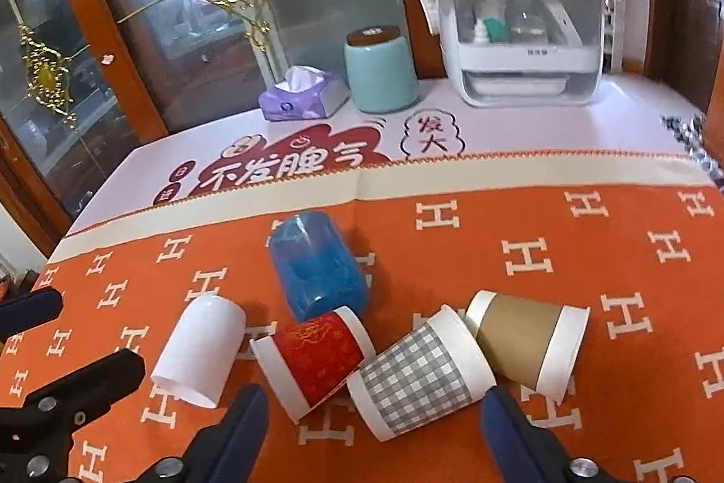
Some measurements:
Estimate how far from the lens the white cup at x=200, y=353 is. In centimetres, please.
~30 centimetres
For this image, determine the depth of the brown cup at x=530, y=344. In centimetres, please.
~24 centimetres
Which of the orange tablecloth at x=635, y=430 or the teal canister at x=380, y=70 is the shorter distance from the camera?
the orange tablecloth
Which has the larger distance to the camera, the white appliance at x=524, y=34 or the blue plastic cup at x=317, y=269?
the white appliance
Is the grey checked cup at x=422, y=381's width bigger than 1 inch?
yep
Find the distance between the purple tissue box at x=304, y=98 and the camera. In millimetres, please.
~596 millimetres
